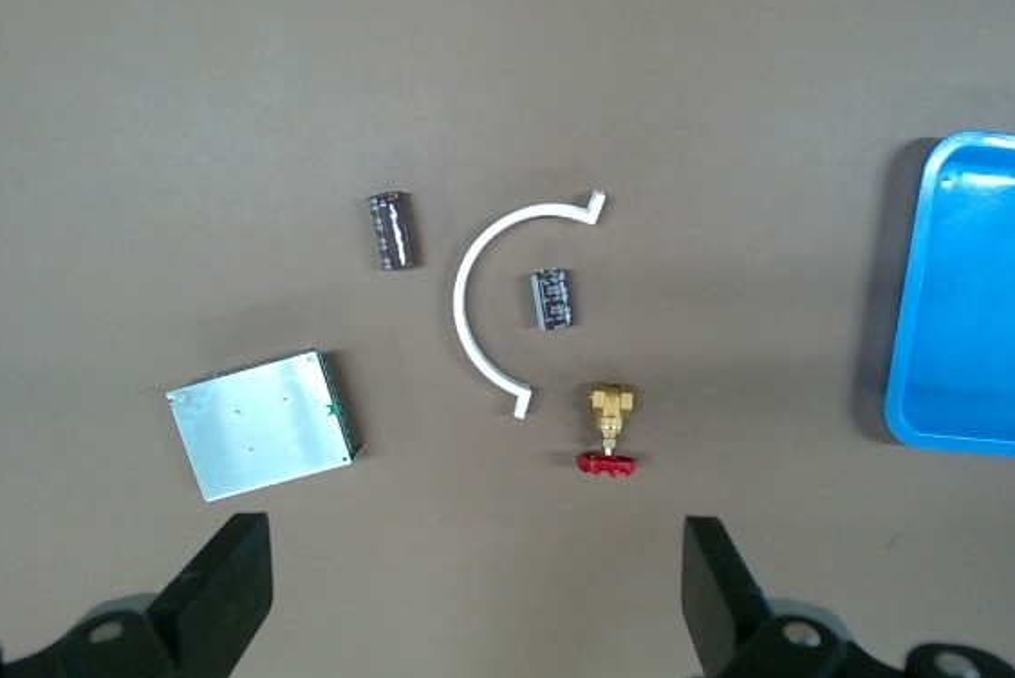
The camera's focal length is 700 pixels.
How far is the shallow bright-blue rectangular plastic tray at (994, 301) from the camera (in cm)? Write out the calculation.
Physical span ≈ 26.1 cm
Edge pixels: (986, 453), (1013, 136)
Span in the image = √((1013 - 986)² + (453 - 136)²) = 318 px
Distance from the camera = focal length × physical span / span in the image = 700 × 26.1 / 318 = 57.5 cm
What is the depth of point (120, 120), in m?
0.577
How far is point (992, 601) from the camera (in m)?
0.636
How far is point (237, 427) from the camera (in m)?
0.571
